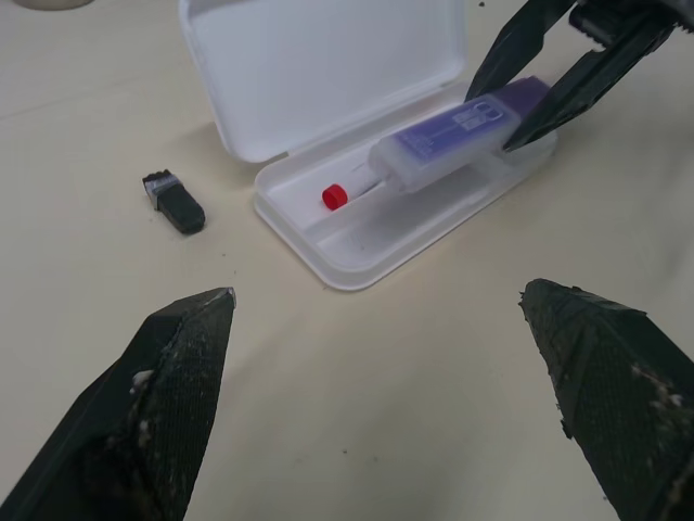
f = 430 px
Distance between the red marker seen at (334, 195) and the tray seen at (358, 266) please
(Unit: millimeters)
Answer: 45 millimeters.
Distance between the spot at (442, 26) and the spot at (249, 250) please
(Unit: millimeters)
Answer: 208 millimeters.
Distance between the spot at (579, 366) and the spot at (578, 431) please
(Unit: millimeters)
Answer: 13 millimeters.
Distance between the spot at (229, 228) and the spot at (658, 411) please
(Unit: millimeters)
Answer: 203 millimeters.
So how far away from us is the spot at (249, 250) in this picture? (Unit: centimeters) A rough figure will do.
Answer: 22 centimeters.
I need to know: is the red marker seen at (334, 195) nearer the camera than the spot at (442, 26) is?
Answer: Yes.
